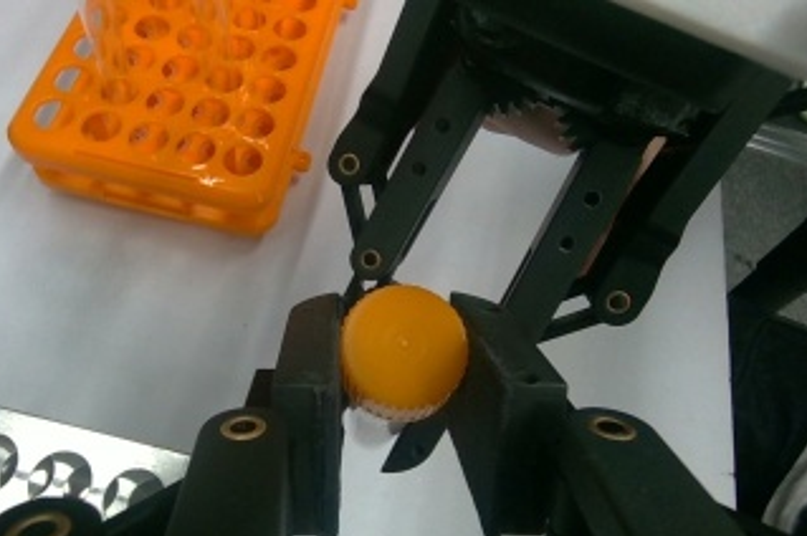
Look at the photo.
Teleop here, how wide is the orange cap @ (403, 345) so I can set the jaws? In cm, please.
~2.0 cm
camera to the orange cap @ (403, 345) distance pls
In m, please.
~0.080 m
